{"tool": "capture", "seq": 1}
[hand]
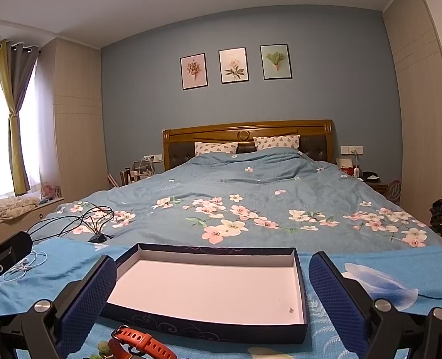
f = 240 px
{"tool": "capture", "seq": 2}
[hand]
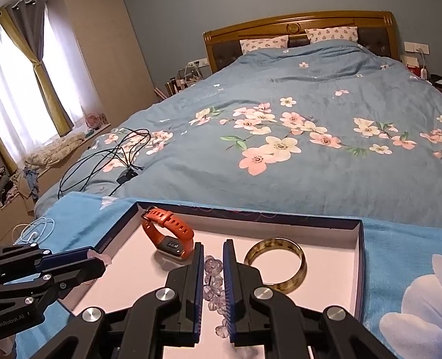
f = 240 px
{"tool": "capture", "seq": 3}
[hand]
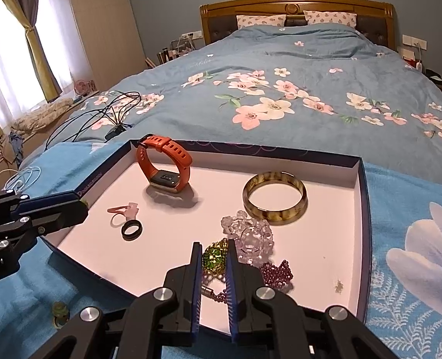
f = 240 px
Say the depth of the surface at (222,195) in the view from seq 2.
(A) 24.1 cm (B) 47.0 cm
(B)
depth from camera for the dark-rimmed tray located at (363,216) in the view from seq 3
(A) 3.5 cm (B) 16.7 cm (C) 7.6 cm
(B)
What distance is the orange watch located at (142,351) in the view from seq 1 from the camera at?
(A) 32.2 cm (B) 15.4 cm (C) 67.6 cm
(B)
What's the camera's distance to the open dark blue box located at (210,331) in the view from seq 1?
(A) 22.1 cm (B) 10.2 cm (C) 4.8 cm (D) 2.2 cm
(A)
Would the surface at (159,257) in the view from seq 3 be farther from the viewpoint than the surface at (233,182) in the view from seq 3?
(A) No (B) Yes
(A)
